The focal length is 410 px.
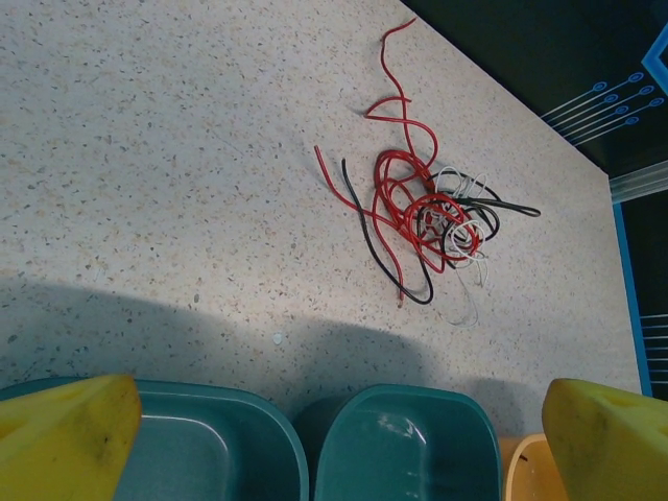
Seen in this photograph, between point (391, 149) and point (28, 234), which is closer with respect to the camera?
point (28, 234)

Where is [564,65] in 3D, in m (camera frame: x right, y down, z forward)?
(0.320, -0.257, 0.560)

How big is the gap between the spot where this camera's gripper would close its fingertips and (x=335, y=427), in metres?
0.14

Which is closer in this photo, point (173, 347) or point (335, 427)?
point (335, 427)

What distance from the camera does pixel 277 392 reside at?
0.28 meters

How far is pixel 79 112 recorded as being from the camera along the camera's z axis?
9.66 inches

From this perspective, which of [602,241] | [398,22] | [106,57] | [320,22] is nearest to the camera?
[106,57]

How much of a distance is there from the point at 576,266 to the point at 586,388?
60.2cm

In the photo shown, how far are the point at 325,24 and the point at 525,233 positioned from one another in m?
0.35

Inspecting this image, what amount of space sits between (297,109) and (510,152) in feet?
1.13

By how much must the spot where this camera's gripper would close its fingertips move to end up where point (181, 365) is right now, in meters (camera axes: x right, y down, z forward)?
(-0.094, 0.036, 0.153)

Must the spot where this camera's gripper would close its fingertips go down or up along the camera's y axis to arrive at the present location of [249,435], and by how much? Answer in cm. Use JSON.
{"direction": "down", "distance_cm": 7.2}

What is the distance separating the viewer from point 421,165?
411mm

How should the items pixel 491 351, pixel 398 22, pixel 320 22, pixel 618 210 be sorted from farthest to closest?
1. pixel 618 210
2. pixel 398 22
3. pixel 491 351
4. pixel 320 22

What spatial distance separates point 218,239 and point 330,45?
23.4cm

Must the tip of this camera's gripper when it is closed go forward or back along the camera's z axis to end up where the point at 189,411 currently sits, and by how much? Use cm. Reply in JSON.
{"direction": "forward", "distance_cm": 13.9}

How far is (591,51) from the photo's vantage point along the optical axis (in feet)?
1.76

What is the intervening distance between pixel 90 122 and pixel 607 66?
2.082ft

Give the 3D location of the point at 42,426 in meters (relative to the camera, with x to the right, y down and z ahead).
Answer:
(-0.049, 0.030, 0.068)

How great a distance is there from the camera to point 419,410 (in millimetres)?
317

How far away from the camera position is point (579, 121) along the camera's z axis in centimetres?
65.7

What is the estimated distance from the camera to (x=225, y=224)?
28.5cm

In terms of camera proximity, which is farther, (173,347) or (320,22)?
(320,22)

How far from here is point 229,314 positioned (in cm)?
27.1

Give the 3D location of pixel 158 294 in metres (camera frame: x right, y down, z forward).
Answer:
(-0.108, 0.028, 0.248)

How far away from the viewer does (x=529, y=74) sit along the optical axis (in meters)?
0.58

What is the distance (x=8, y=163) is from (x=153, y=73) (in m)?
0.11
